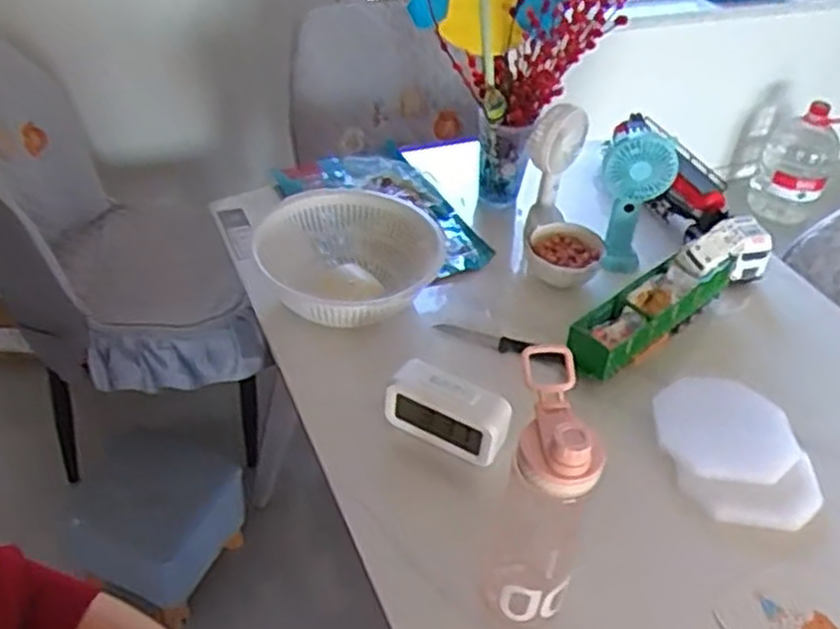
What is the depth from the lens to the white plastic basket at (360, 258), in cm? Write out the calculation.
Edges: (253, 257), (445, 257)
True span parallel to the image plane ≈ 26.5 cm
Span in pixels = 445 − 253 = 192 px
Focal length ≈ 790 px
Distance = focal length × true span ÷ span in pixels = 790 × 26.5 ÷ 192 = 109.0 cm
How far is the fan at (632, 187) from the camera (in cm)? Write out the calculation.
Edges: (634, 132), (634, 272)
True span parallel to the image plane ≈ 20.2 cm
Span in pixels = 272 − 132 = 140 px
Distance = focal length × true span ÷ span in pixels = 790 × 20.2 ÷ 140 = 114.0 cm
